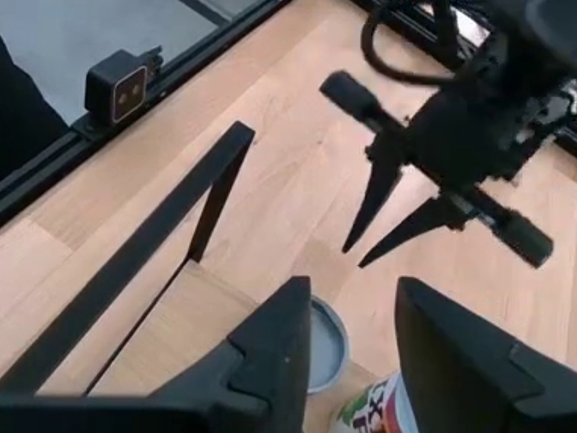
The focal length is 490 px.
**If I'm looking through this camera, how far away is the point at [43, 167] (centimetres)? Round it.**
Estimated at 39 centimetres.

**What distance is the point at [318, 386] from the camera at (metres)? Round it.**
I'd say 0.32 metres.

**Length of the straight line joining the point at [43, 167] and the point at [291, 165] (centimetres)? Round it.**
Around 22 centimetres, point to point.

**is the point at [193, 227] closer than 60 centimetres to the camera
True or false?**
True.

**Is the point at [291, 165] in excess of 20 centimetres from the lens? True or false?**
True.

